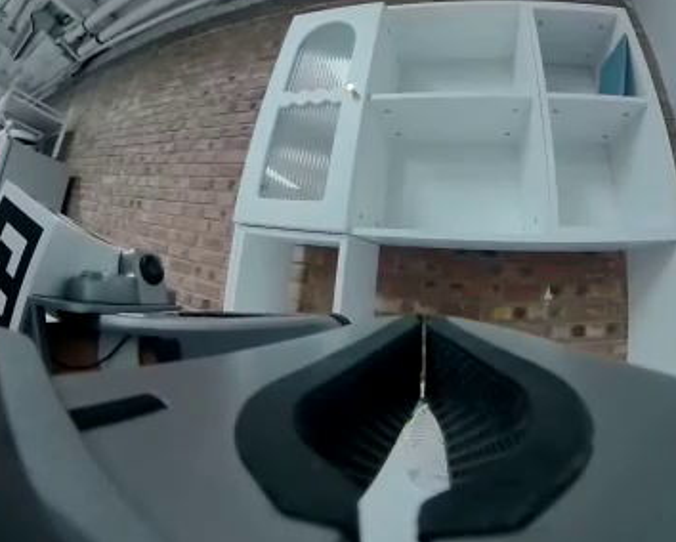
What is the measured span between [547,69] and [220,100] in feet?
4.710

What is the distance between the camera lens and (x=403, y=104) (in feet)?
1.937

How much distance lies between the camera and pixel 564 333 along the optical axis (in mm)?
674

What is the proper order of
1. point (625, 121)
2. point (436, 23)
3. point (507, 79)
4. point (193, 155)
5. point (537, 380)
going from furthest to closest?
point (193, 155) > point (507, 79) > point (436, 23) > point (625, 121) > point (537, 380)

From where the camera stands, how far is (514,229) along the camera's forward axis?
671 mm

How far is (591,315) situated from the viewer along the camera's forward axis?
63.8 cm

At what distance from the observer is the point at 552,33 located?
46.3cm

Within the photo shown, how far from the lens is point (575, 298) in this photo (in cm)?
65.6

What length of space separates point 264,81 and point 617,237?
142.0 cm

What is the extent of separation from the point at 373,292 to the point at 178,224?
98.3 centimetres

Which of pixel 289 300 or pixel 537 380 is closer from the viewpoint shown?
pixel 537 380

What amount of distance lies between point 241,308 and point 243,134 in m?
0.790

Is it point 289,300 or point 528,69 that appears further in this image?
point 289,300

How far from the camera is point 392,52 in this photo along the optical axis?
0.697 m

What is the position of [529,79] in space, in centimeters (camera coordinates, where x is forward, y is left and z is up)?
(45.2, -42.4, 42.3)

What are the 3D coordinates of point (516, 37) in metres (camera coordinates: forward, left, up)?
(0.536, -0.492, 0.666)

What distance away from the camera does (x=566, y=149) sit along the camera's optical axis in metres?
0.594

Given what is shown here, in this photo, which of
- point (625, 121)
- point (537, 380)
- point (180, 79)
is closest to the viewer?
point (537, 380)

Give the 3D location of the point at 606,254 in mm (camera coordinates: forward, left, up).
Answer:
(608, -749, -9)

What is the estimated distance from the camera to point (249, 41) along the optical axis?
48.61 inches

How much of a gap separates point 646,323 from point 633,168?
15.58 inches

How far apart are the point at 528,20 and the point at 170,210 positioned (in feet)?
5.170

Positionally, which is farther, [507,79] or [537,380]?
[507,79]
